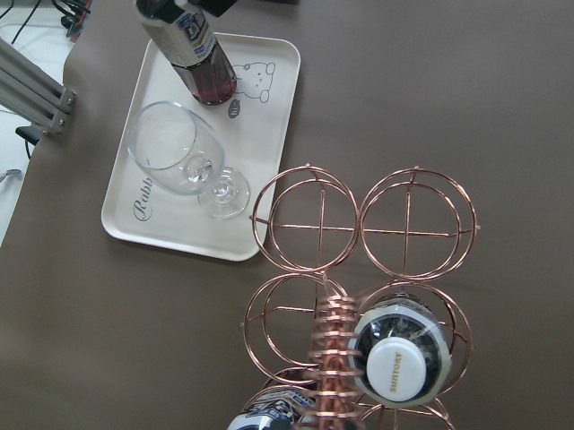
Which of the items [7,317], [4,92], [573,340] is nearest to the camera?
[573,340]

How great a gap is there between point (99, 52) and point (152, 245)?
303 millimetres

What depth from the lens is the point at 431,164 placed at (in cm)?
50.0

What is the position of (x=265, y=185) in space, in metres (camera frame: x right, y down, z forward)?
(-0.027, -0.039, 0.508)

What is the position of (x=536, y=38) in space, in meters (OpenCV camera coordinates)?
(0.307, -0.220, 0.511)

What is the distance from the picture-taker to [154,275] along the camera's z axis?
1.712 feet

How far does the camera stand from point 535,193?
1.561 ft

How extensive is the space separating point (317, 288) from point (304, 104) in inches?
9.33

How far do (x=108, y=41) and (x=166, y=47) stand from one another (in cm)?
24.4

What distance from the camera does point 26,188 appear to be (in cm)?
57.1

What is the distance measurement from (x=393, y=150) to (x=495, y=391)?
0.957 feet

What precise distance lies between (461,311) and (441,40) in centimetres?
33.6

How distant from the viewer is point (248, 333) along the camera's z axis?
49.2cm

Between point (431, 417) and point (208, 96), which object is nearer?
point (431, 417)

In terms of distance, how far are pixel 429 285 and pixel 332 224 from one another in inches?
5.13

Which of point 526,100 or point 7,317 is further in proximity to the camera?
point 7,317

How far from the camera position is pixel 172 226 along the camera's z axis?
52.9 cm

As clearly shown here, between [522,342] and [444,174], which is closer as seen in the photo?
[522,342]

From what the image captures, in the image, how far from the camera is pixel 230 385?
0.484m

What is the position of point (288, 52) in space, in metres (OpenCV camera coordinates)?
(0.001, -0.221, 0.558)

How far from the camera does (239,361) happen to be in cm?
48.7

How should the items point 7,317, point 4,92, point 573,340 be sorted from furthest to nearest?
point 7,317 → point 4,92 → point 573,340

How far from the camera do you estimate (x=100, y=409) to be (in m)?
0.500
